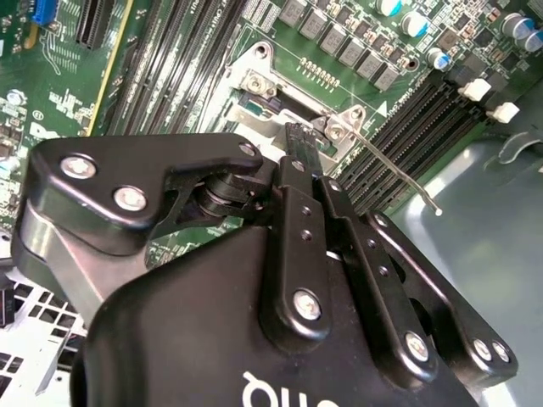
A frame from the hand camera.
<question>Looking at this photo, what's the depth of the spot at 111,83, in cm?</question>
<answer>Approximately 14 centimetres.</answer>
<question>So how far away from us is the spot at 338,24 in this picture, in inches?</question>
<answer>Roughly 6 inches from the viewpoint.</answer>
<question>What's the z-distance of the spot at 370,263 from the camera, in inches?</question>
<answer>It's about 4 inches away.</answer>
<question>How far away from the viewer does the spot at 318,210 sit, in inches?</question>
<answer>It's about 4 inches away.</answer>
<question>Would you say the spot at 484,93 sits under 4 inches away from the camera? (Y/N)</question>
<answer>N</answer>
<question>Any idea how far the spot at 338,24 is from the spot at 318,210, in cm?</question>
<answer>The distance is about 9 centimetres.</answer>
